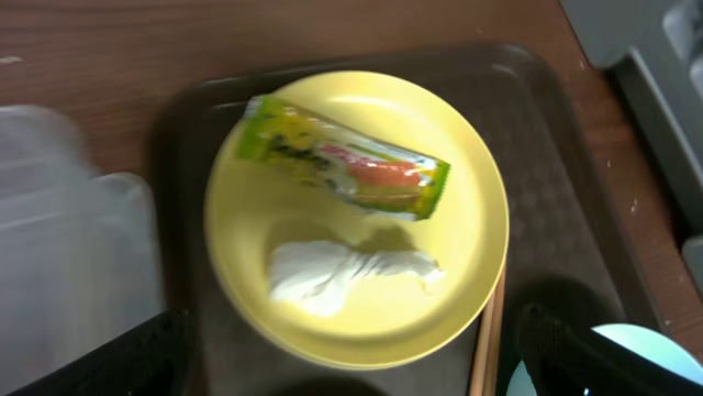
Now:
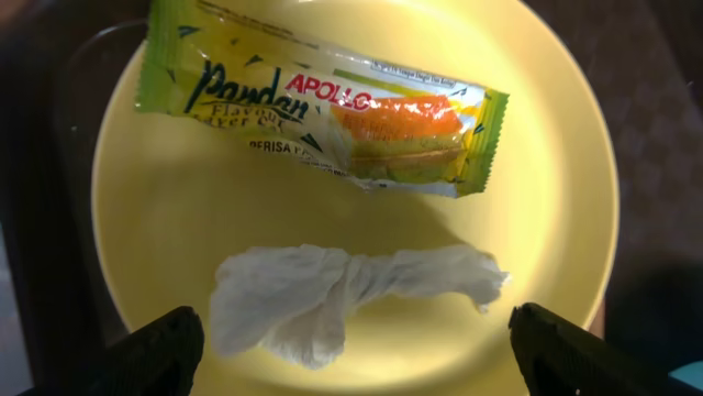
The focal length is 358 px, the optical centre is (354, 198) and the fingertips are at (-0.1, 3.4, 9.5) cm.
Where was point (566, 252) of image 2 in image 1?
[479, 260]
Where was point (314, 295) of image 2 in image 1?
[328, 271]
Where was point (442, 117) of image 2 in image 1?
[410, 175]
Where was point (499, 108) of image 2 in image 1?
[444, 172]
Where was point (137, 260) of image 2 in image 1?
[228, 240]
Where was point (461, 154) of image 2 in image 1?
[420, 198]
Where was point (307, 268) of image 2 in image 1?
[325, 255]
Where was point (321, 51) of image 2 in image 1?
[342, 133]
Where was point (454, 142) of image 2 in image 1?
[416, 190]
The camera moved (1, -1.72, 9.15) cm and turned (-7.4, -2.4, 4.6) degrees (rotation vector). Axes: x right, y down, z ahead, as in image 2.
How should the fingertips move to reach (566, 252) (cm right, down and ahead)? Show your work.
Same point in image 1: (479, 260)
Lens distortion: small
Corrected for the turn = (479, 260) rotated by (7.4, 2.4, -4.6) degrees = (497, 203)
Shift in x = 497 - 566 = -69 px
Pixels from centre = 497 - 354 = 143 px
Depth = (focal length × move right - pixels from centre × move ahead) / shift = (358 × 1 - 143 × 9.15) / (-69) = (358 - 1308.45) / (-69) = -950.45 / (-69) = 13.8 cm
Right of the camera = (x - centre x) × depth / focal length = (566 - 354) × 13.8 / 358 = 8.2 cm
Down from the camera = (y - centre y) × depth / focal length = (252 - 198) × 13.8 / 358 = 2.1 cm
Offset = (right, down, depth) - fingertips = (8.2, 2.1, 13.8) - (-0.1, 3.4, 9.5) = (8.3, -1.3, 4.3) cm
Between the fingers? no
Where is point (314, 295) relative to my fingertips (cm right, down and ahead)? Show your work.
Same point in image 1: (328, 271)
Lens distortion: small
Corrected for the turn = (328, 271) rotated by (7.4, 2.4, -4.6) degrees = (347, 225)
Shift in y = 225 - 295 = -70 px
Pixels from centre = 225 - 198 = 27 px
Depth = (focal length × move down - pixels from centre × move ahead) / shift = (358 × (-1.72) - 27 × 9.15) / (-70) = (-615.76 - 247.05) / (-70) = -862.81 / (-70) = 12.3 cm
Right of the camera = (x - centre x) × depth / focal length = (314 - 354) × 12.3 / 358 = -1.4 cm
Down from the camera = (y - centre y) × depth / focal length = (295 - 198) × 12.3 / 358 = 3.3 cm
Offset = (right, down, depth) - fingertips = (-1.4, 3.3, 12.3) - (-0.1, 3.4, 9.5) = (-1.3, -0.1, 2.8) cm
Between the fingers? no
